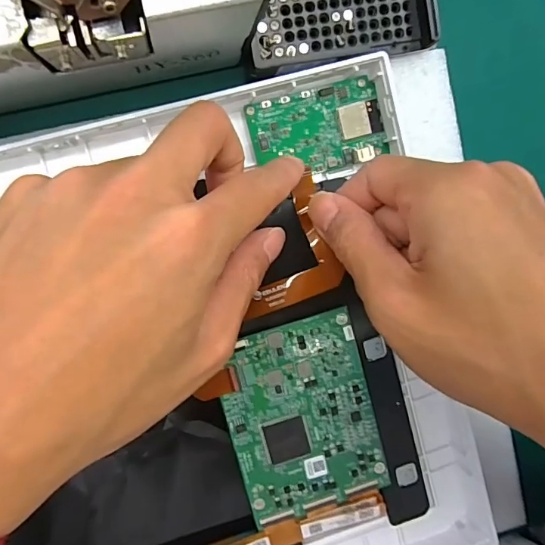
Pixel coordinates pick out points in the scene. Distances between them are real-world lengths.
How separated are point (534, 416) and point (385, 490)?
0.396 ft

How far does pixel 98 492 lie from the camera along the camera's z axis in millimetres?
395

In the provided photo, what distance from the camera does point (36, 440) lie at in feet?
0.40

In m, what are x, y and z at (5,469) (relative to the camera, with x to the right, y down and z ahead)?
(-0.071, 0.051, 0.119)

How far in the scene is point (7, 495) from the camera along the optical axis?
0.12 m

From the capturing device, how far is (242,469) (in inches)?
8.83

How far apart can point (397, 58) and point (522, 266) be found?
128 mm

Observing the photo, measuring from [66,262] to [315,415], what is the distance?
146mm

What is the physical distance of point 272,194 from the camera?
16.6cm

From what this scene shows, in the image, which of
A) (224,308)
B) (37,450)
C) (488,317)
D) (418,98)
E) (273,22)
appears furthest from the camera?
(418,98)

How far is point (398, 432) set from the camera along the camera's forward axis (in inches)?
9.55

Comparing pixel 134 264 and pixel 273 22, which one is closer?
pixel 134 264

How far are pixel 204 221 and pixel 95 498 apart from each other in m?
0.35

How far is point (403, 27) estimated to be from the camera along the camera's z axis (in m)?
0.21

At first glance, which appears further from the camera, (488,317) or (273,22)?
(273,22)

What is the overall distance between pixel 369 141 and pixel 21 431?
0.596ft

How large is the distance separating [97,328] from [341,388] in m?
0.14

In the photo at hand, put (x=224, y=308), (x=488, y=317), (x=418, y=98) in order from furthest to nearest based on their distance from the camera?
1. (x=418, y=98)
2. (x=224, y=308)
3. (x=488, y=317)

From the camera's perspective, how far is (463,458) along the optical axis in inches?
9.70

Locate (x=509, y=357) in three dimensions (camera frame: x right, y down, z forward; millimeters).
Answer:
(71, 25, 144)

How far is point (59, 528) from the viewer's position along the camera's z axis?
12.87 inches

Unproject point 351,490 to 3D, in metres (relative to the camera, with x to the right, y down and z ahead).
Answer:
(0.038, 0.107, 0.238)
